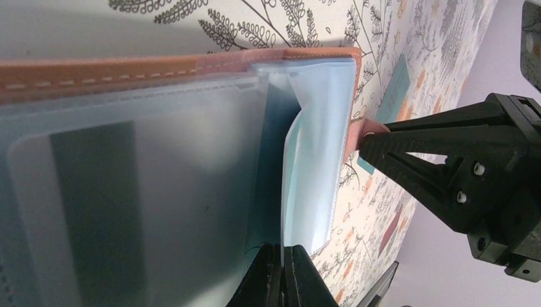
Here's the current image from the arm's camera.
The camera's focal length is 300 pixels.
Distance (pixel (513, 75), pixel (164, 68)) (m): 0.86
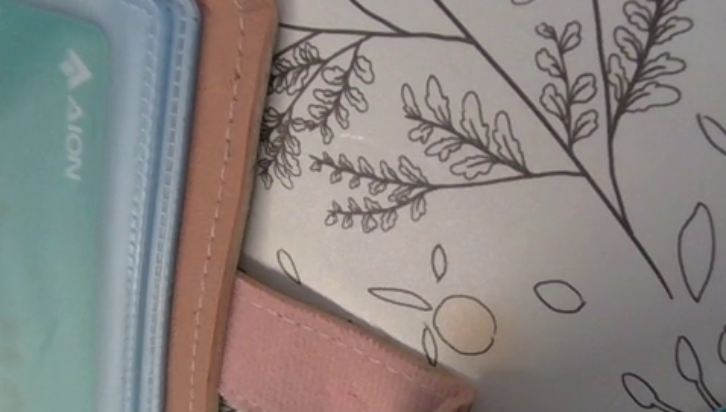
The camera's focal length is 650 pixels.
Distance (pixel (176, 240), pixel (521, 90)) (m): 0.05
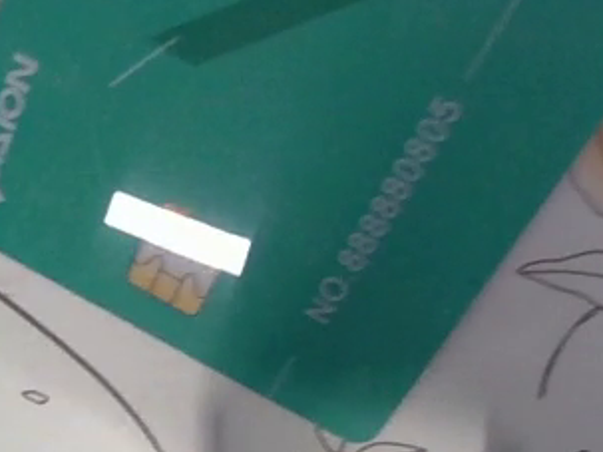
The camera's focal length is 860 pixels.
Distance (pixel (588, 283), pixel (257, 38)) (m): 0.04
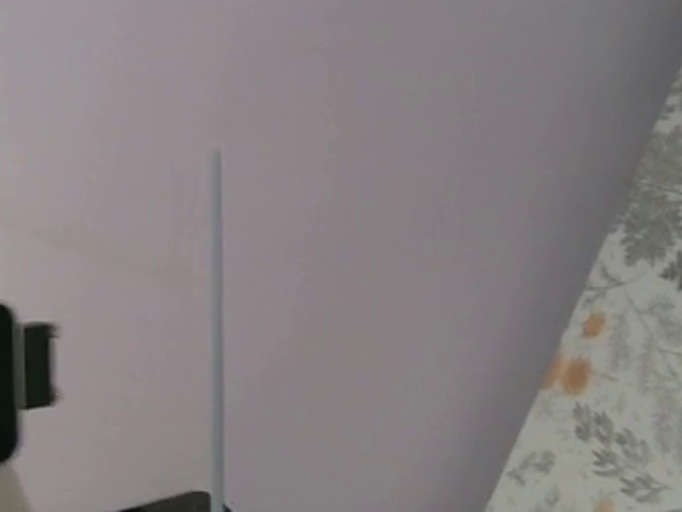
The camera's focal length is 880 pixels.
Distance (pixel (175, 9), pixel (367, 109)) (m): 0.16
